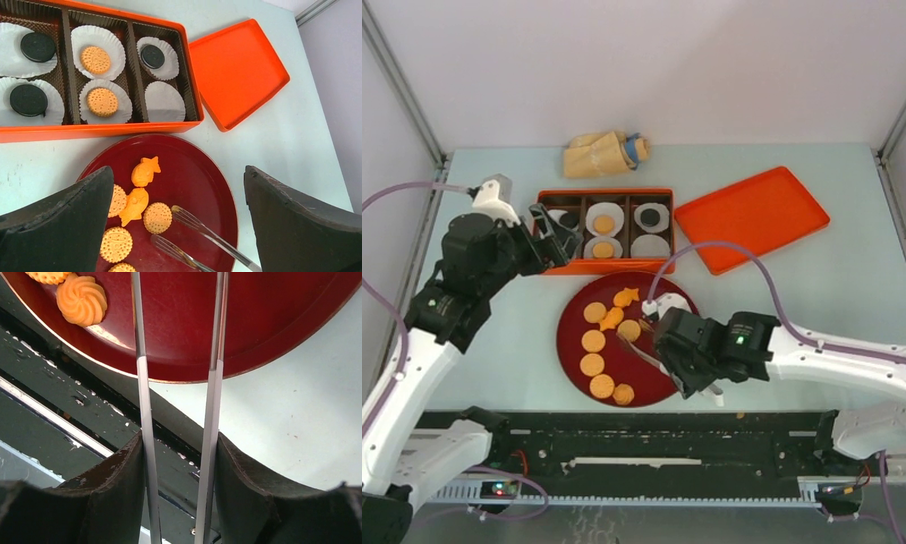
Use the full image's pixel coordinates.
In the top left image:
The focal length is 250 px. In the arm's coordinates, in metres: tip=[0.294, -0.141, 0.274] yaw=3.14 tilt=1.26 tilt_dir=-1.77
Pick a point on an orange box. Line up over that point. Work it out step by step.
Orange box: pixel (78, 130)
Where the gripper would land: (89, 203)
Offset right in the image ≈ -0.033 m
Offset up in the image ≈ 0.091 m
Image right, in the arm's axes = (cos(yaw), sin(yaw)) = (cos(3.14), sin(3.14)) = (-1.000, 0.002)
Image up, in the arm's axes = (-sin(yaw), cos(yaw)) = (-0.002, -1.000)
Move = offset right × image right + offset up × image up = -0.033 × (-1.000, 0.002) + 0.091 × (-0.002, -1.000) = (0.033, -0.091) m
Goal = tip + move = (0.294, -0.141) + (0.033, -0.091) = (0.327, -0.232) m
Distance to move = √(0.033² + (-0.091)²) = 0.097 m
Lined up before moving (within 0.02 m)? 0.097 ≥ 0.02, so no
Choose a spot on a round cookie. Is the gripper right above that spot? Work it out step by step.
Round cookie: pixel (157, 217)
Where the gripper would land: (89, 203)
Offset right in the image ≈ 0.106 m
Offset up in the image ≈ -0.019 m
Image right, in the arm's axes = (cos(yaw), sin(yaw)) = (cos(3.14), sin(3.14)) = (-1.000, 0.002)
Image up, in the arm's axes = (-sin(yaw), cos(yaw)) = (-0.002, -1.000)
Move = offset right × image right + offset up × image up = 0.106 × (-1.000, 0.002) + (-0.019) × (-0.002, -1.000) = (-0.106, 0.019) m
Goal = tip + move = (0.294, -0.141) + (-0.106, 0.019) = (0.188, -0.122) m
Distance to move = √((-0.106)² + 0.019²) = 0.108 m
Lined up (within 0.02 m)? 0.108 ≥ 0.02, so no
